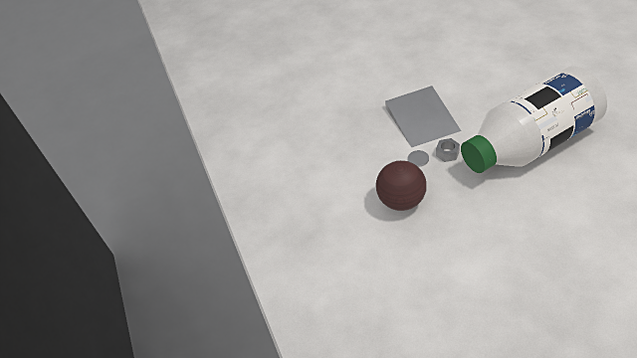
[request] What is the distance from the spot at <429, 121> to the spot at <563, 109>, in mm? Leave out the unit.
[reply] 126
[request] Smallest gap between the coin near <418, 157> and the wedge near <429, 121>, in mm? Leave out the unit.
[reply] 7
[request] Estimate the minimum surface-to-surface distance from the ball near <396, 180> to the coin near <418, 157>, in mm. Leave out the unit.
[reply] 27
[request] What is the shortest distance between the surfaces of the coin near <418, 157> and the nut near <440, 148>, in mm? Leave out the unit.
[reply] 6
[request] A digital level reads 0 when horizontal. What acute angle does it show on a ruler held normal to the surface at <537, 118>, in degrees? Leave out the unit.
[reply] 56
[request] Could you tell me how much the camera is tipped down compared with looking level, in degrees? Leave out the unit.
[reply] 47
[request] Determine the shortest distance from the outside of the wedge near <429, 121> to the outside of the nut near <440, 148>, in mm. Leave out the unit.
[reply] 12
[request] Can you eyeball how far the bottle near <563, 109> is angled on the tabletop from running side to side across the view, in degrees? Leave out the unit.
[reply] 31
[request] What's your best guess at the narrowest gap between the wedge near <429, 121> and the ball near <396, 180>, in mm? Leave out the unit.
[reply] 49
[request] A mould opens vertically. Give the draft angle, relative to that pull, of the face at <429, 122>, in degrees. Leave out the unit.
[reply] 81
